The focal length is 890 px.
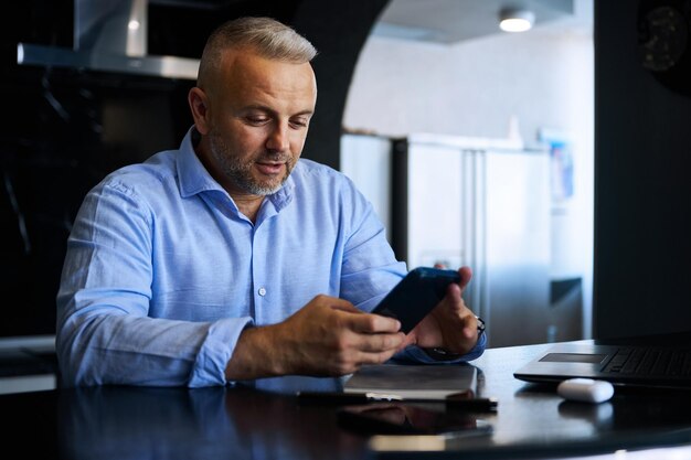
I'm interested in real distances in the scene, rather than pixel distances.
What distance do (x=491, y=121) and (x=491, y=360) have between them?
5.69 meters

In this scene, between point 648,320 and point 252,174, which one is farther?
point 648,320

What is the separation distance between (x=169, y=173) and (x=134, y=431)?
2.88 feet

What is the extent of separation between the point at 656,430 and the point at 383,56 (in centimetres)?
571

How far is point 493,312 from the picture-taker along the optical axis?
20.3ft

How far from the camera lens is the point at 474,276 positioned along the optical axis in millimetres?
6039

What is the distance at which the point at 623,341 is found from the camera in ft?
6.72

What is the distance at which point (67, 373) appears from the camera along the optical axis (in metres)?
1.53

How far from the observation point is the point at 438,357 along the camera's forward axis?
1684mm

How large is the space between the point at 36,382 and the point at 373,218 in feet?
5.43

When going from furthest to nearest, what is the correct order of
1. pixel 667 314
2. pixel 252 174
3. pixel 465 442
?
pixel 667 314 → pixel 252 174 → pixel 465 442

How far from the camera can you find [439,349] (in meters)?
1.68

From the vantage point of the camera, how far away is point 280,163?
72.4 inches

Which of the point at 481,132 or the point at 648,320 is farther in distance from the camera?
the point at 481,132

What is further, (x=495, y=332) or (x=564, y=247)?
(x=564, y=247)

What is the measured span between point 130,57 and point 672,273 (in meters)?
2.18

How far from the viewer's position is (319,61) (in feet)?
11.6

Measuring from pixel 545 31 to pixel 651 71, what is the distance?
478cm

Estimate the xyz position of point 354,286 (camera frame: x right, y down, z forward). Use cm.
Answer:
(2, 13, 203)

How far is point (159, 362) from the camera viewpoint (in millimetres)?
1418

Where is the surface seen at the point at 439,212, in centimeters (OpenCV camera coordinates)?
(62, -12, 586)

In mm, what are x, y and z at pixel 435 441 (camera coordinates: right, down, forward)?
(101, 239, 1007)

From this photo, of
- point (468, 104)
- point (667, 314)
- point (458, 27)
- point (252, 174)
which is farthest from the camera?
point (468, 104)
